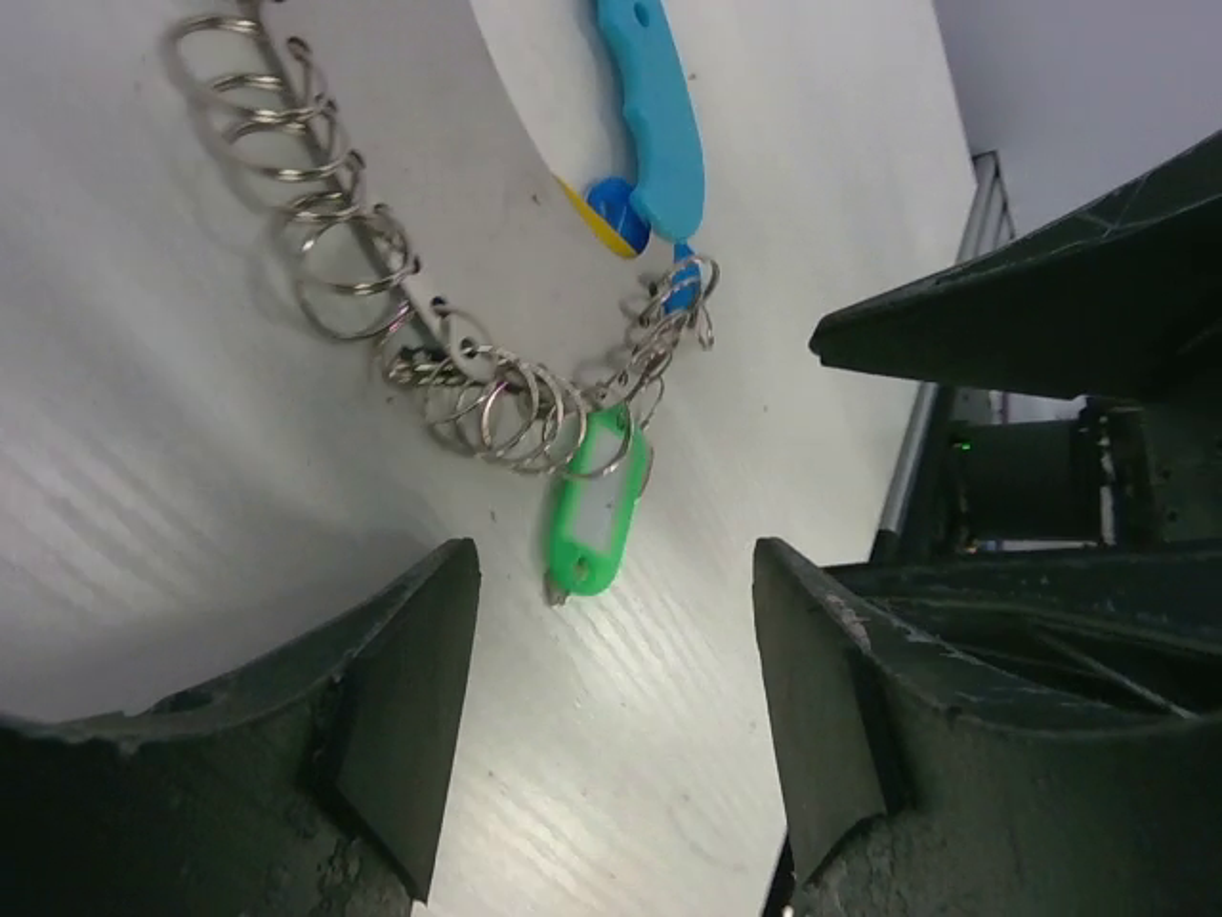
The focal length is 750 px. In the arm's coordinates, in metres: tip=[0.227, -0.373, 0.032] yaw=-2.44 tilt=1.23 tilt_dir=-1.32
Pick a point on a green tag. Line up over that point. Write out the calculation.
Green tag: at (596, 507)
Going straight down, the gripper lands at: (526, 554)
Offset right in the picture ≈ 0.021 m
Offset up in the picture ≈ 0.011 m
Picture right, in the arm's axes = (cos(yaw), sin(yaw)) = (cos(-2.44), sin(-2.44)) = (-0.764, -0.645)
Picture up, in the arm's axes = (-sin(yaw), cos(yaw)) = (0.645, -0.764)
Move = offset right × picture right + offset up × picture up = 0.021 × (-0.764, -0.645) + 0.011 × (0.645, -0.764) = (-0.009, -0.022) m
Goal = tip + move = (0.227, -0.373) + (-0.009, -0.022) = (0.218, -0.395) m
Length of the move = √((-0.009)² + (-0.022)²) = 0.024 m
Lined up to begin with (within 0.02 m)? 0.024 ≥ 0.02, so no
